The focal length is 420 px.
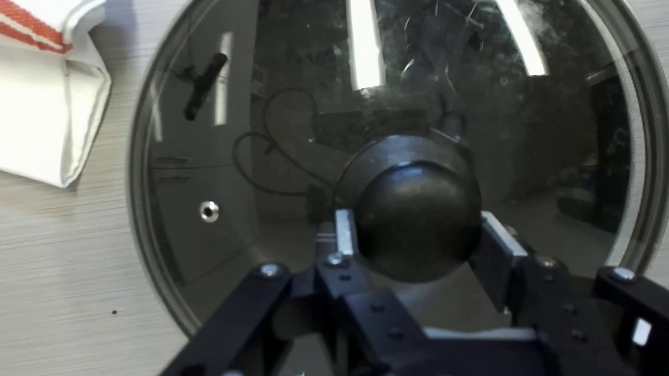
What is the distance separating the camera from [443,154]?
0.528 ft

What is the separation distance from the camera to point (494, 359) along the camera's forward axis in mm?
90

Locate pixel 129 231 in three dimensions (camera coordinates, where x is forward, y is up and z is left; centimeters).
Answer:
(30.1, -3.2, 14.7)

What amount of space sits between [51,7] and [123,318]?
0.702 feet

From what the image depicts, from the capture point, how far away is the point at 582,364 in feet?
0.255

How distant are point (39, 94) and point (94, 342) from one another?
0.183m

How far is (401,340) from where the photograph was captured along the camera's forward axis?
3.38 inches

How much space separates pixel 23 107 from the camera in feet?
0.871

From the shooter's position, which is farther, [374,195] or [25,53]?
[25,53]

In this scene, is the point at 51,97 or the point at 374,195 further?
the point at 51,97

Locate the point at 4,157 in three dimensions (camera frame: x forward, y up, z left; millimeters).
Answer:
(268, 20, 211)

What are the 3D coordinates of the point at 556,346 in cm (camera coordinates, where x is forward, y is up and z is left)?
(8.5, -3.2, -4.5)

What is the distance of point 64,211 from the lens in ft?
0.965

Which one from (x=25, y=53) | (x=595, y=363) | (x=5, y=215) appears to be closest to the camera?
(x=595, y=363)

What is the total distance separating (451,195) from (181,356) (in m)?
0.103

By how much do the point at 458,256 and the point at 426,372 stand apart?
86mm

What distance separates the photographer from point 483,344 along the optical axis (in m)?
0.094

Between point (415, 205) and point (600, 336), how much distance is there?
2.87 inches

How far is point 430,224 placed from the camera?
5.99 inches

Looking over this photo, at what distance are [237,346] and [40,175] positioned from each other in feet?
0.831

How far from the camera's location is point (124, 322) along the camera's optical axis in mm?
313

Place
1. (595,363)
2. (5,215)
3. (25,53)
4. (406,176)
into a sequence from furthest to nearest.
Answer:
(5,215), (25,53), (406,176), (595,363)
